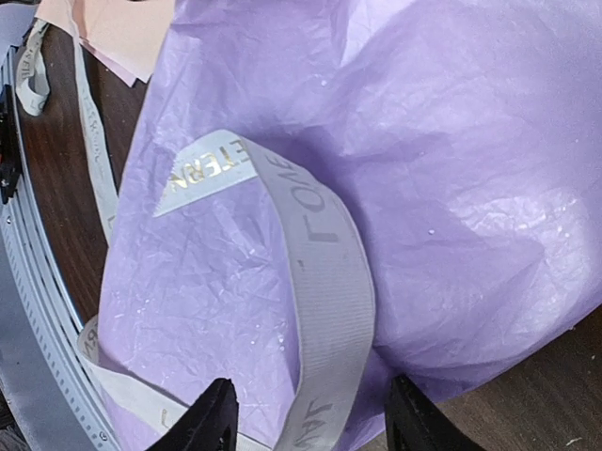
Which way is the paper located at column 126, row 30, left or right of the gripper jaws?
left
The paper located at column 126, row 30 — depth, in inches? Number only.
7.3
